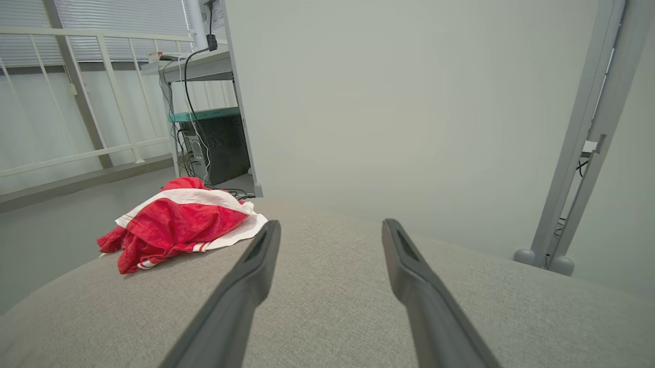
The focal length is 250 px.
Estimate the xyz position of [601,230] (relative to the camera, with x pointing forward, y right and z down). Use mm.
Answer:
(473, 539, 51)

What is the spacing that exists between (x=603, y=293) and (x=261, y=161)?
3.304 ft

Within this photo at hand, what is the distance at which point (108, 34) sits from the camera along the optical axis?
1.794 metres

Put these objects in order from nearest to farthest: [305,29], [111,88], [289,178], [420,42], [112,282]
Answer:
[112,282]
[420,42]
[305,29]
[289,178]
[111,88]

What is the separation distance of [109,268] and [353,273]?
1.226ft

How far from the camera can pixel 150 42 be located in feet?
6.825

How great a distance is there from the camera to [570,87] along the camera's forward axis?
426 mm

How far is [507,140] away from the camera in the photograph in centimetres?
51.3

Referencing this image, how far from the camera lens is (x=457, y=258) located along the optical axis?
0.349 m

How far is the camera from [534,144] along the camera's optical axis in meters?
0.488

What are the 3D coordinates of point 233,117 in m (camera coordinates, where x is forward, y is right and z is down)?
(1.949, -0.716, -0.673)

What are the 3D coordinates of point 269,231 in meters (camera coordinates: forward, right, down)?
(0.098, -0.022, 0.010)

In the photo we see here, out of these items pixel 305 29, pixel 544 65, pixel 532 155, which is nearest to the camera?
pixel 544 65

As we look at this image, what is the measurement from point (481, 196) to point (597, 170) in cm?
20.2

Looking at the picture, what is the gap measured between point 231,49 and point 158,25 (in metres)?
1.878

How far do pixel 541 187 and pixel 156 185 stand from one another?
2.532 metres

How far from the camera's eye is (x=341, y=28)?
2.096 ft

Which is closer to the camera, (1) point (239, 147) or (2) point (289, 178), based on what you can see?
(2) point (289, 178)

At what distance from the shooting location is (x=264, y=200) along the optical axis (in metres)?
0.606

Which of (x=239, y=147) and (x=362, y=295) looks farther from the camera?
(x=239, y=147)

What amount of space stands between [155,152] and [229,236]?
265.9 cm

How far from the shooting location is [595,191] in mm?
458

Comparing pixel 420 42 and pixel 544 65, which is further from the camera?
pixel 420 42
